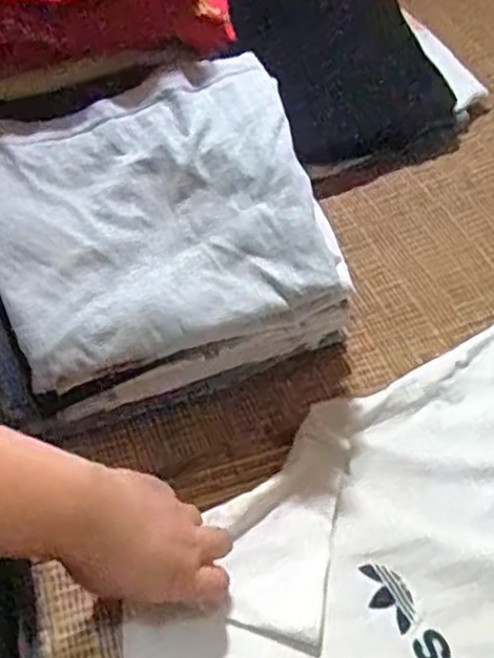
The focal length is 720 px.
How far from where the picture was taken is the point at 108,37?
1.667ft

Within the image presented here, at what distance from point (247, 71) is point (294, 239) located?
14.4cm

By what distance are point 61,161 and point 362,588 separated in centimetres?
35.7

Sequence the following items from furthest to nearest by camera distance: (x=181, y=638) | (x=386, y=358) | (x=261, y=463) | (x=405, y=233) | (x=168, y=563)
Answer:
(x=405, y=233) > (x=386, y=358) > (x=261, y=463) > (x=181, y=638) > (x=168, y=563)

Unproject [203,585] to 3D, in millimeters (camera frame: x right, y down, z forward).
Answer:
(-27, 153, 441)

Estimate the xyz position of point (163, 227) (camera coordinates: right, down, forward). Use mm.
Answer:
(-58, -71, 493)

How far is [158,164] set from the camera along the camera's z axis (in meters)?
0.494

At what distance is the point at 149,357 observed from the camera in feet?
1.562

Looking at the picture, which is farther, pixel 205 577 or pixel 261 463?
pixel 261 463

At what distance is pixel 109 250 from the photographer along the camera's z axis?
18.63 inches

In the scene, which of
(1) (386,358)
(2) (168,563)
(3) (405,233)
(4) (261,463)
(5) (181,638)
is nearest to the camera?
(2) (168,563)

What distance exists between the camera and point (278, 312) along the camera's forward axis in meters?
0.493

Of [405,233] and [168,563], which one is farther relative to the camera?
[405,233]

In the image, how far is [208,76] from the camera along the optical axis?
524 millimetres

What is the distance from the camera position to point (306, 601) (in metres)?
0.500

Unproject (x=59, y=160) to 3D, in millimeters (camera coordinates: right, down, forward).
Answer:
(-130, -117, 483)

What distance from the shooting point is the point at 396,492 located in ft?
1.814

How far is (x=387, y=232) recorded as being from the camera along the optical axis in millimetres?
693

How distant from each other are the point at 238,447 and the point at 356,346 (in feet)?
0.454

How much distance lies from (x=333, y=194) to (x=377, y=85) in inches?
5.28

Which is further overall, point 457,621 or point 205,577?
point 457,621

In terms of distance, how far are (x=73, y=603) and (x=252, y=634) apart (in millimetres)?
118

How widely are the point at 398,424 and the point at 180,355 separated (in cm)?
18.9
